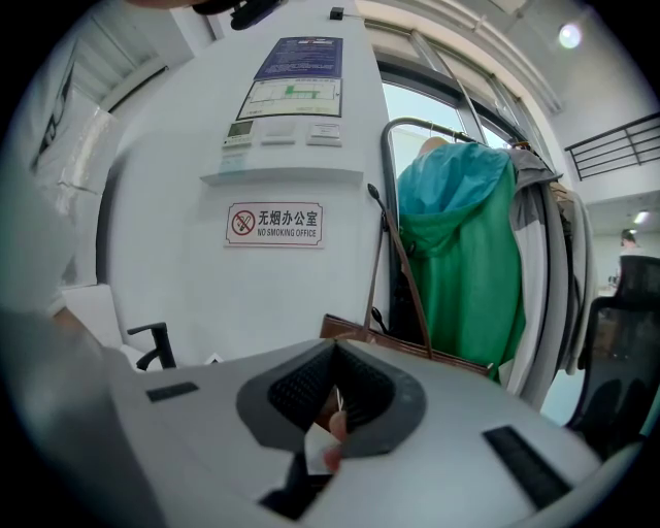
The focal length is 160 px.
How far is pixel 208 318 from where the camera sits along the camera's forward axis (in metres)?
0.348

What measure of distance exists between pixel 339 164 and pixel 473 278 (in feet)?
1.250

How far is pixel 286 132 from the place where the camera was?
1.015 ft

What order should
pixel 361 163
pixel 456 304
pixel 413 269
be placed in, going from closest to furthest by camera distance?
pixel 456 304
pixel 361 163
pixel 413 269

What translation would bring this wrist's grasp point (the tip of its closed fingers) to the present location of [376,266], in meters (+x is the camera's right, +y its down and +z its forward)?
(0.102, -0.045, 0.240)

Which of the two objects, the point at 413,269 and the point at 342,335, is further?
the point at 413,269

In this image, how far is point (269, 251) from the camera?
1.178ft

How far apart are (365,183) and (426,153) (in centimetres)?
19.8

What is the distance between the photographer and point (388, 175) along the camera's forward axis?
33.5cm

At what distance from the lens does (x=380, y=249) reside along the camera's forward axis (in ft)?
1.132

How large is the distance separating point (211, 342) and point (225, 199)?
1.323ft

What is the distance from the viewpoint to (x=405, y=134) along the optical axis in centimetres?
69.0

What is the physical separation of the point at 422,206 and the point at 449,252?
126 mm

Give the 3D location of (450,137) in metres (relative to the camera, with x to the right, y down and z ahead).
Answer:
(0.374, -0.408, 0.353)

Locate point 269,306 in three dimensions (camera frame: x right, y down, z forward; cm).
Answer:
(-16.1, 10.8, 35.9)

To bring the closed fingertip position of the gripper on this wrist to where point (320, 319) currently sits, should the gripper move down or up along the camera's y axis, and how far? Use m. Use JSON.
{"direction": "down", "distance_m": 0.084}

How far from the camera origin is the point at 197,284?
343 mm

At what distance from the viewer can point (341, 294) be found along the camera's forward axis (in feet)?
1.207

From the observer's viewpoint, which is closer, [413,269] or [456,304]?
[456,304]

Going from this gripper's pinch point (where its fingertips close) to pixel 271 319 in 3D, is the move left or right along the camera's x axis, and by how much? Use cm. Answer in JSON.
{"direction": "left", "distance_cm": 15.1}

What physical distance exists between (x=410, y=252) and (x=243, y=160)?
1.494 ft

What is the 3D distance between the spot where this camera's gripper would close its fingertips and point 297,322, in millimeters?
288

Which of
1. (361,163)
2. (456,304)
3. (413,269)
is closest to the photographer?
(456,304)

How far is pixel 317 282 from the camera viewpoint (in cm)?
36.8

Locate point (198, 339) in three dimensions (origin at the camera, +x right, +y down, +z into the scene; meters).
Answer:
(-0.406, 0.229, 0.347)

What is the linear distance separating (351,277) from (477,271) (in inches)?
10.82

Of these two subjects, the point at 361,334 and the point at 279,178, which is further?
the point at 279,178
